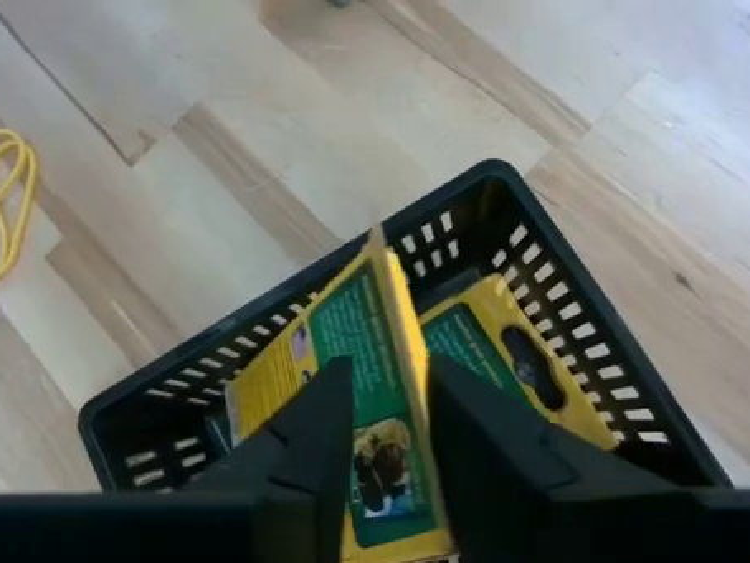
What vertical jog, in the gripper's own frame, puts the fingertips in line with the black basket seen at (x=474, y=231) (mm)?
Jog 13 millimeters up.
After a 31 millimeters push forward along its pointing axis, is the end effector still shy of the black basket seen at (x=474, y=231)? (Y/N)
Y.
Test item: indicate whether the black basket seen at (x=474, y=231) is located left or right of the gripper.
Hmm, right.
